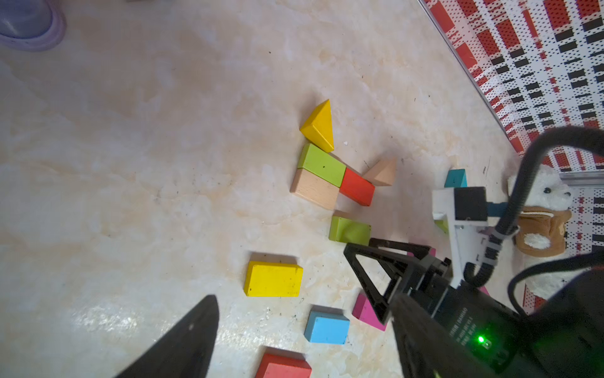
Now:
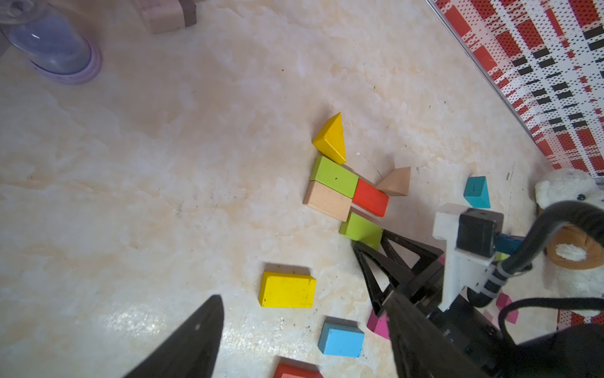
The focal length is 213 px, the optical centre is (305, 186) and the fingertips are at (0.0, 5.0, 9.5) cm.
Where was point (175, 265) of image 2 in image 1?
[154, 255]
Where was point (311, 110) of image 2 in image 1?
[299, 96]
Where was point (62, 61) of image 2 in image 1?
[16, 22]
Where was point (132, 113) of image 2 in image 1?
[103, 89]
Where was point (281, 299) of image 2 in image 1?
[267, 288]
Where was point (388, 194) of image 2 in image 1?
[375, 184]
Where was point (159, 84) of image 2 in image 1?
[133, 57]
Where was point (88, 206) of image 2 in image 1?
[52, 189]
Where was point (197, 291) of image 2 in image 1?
[178, 282]
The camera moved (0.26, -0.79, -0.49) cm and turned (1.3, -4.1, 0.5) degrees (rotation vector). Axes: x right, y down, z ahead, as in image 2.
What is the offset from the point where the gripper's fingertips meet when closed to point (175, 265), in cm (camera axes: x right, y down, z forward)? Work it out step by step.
Match in image 1: (154, 255)
Lens distortion: small
Without the rotation = (154, 255) rotated by (-1.3, 4.1, -0.5) degrees = (175, 258)
Disparity in y = 258 − 265 = -7 px, too small to triangulate
Estimated depth ≈ 19.9 cm
Right of the camera ≈ -12.2 cm
Down from the camera ≈ 6.9 cm
From the fingertips = (right, down, depth) − fingertips = (-12.2, 6.9, 19.9) − (0.0, 5.0, 9.5) = (-12.2, 1.9, 10.4) cm
If I closed now, would that point be between the fingertips? no
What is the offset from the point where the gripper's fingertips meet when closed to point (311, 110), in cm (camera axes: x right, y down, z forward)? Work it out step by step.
Match in image 1: (299, 96)
Lens distortion: small
Without the rotation = (299, 96) rotated by (-1.3, 4.1, -0.5) degrees = (313, 102)
Disparity in y = 102 − 110 = -8 px, too small to triangulate
Estimated depth ≈ 26.9 cm
Right of the camera ≈ 0.8 cm
Down from the camera ≈ -9.0 cm
From the fingertips = (right, down, depth) − fingertips = (0.8, -9.0, 26.9) − (0.0, 5.0, 9.5) = (0.8, -14.0, 17.4) cm
If I closed now, would that point be between the fingertips? no
